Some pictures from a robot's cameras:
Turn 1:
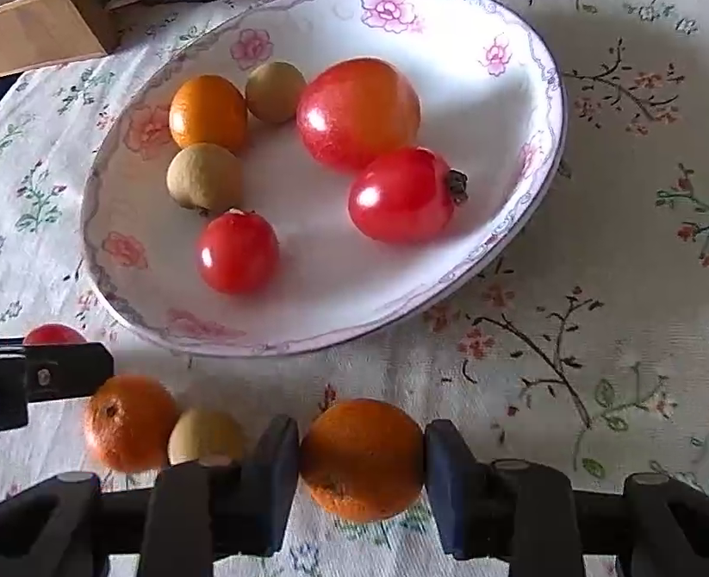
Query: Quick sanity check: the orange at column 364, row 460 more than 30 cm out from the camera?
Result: no
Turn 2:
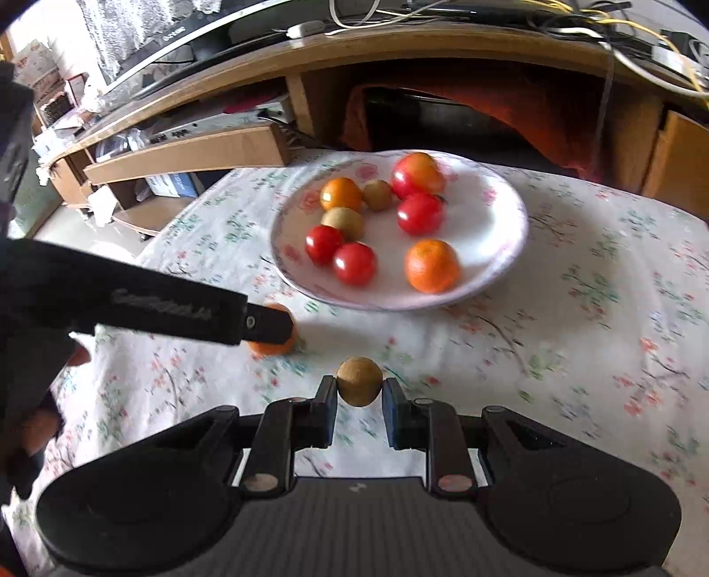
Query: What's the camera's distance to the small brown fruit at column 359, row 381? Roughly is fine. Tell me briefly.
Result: 14 cm, roughly.
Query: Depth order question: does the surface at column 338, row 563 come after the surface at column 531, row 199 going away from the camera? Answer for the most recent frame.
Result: no
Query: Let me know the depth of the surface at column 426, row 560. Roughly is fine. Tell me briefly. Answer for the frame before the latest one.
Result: Somewhere near 17 cm.
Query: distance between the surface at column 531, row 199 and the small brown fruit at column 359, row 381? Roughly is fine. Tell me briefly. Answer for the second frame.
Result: approx 23 cm
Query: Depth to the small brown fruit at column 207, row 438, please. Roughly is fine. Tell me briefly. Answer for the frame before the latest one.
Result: Looks like 18 cm.
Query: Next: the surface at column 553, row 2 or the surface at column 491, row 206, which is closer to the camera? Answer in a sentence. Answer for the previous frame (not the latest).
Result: The surface at column 491, row 206 is nearer the lens.
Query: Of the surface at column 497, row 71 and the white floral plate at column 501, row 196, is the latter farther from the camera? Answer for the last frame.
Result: no
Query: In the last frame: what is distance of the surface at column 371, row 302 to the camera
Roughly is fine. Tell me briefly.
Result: Somewhere near 20 cm.
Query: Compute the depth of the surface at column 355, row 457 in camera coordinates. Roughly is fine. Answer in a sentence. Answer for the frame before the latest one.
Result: The surface at column 355, row 457 sits about 13 cm away.
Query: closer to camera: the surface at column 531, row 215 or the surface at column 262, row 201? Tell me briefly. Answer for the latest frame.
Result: The surface at column 531, row 215, I think.
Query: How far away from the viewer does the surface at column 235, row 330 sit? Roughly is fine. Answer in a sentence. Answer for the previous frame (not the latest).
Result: The surface at column 235, row 330 sits about 21 cm away.
